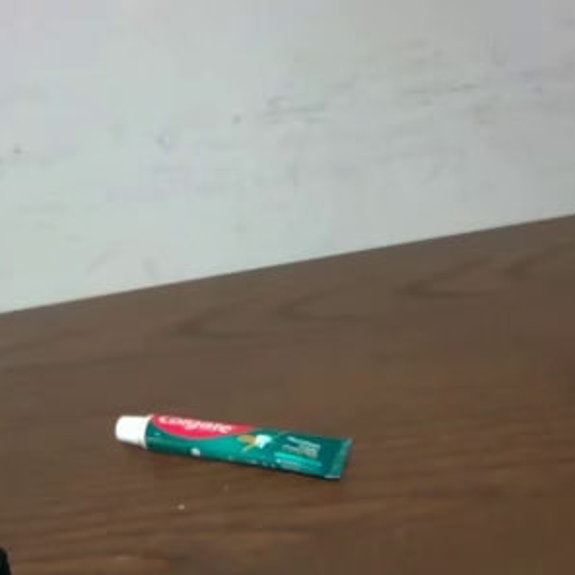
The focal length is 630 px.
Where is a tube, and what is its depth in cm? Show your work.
Pixel: (282, 449)
Endpoints: (115, 428), (344, 460)
Apparent span = √((344 - 115)² + (460 - 428)²) = 231 px
Physical span ≈ 14.4 cm
Distance from the camera = focal length · physical span / apparent span = 630 · 14.4 / 231 = 39.3 cm
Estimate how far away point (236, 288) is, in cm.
59.0
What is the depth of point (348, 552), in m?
0.311
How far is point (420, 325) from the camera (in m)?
0.492
